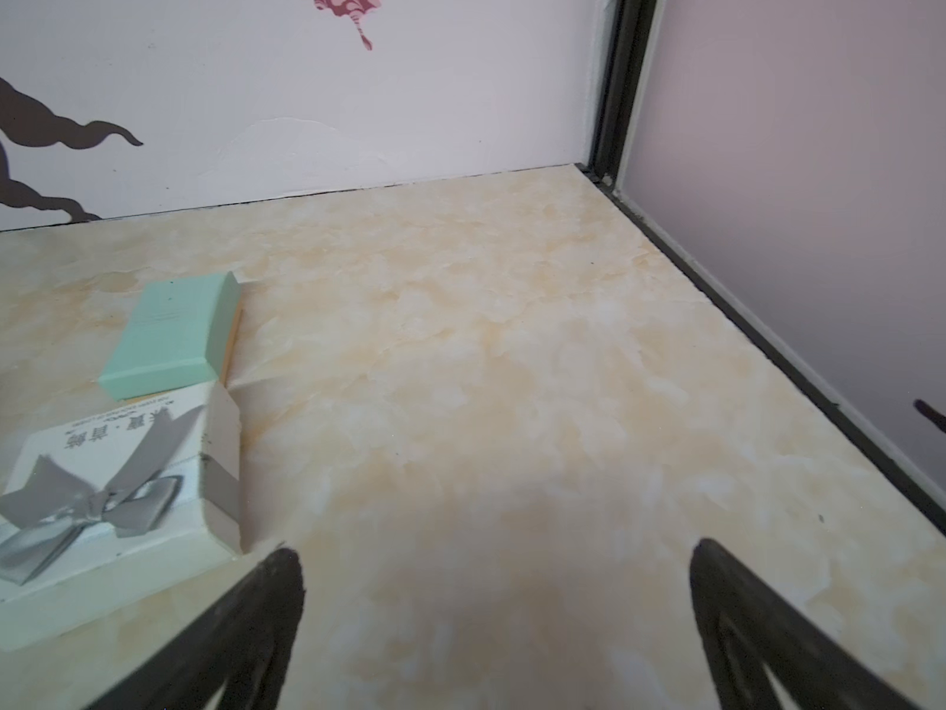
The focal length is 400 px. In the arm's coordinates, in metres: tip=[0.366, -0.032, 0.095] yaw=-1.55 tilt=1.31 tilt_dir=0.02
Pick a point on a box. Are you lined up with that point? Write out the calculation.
Box: at (106, 570)
Spot straight below the gripper: (498, 663)
Gap right in the picture ≈ -0.140 m
Gap up in the picture ≈ 0.016 m
Picture right, in the arm's axes = (cos(yaw), sin(yaw)) = (cos(-1.55), sin(-1.55)) = (0.021, -1.000)
Picture up, in the arm's axes = (-sin(yaw), cos(yaw)) = (1.000, 0.021)
Move = gap right * picture right + gap up * picture up = -0.140 * (0.021, -1.000) + 0.016 * (1.000, 0.021) = (0.013, 0.140) m
Target = tip + move = (0.366, -0.032) + (0.013, 0.140) = (0.379, 0.108) m
Length of the move = sqrt(0.013^2 + 0.140^2) = 0.141 m
Lined up (within 0.02 m)? 0.141 >= 0.02, so no
